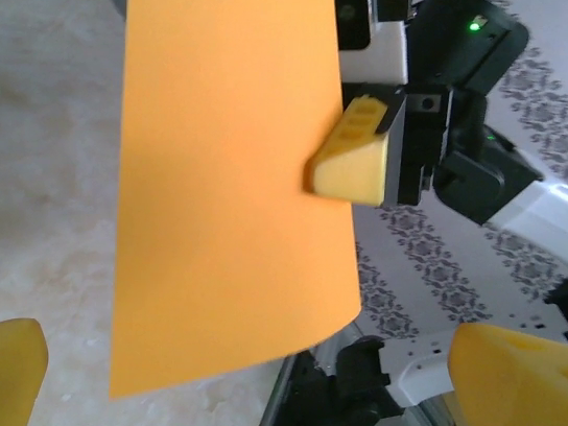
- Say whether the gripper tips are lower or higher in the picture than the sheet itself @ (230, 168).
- lower
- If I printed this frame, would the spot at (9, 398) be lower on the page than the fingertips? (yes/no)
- yes
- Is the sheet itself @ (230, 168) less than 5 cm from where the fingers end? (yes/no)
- no
